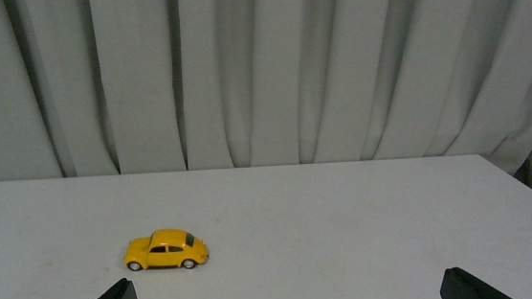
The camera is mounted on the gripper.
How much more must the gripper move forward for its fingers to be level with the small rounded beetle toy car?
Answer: 11.7 in
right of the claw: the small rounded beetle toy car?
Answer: nope
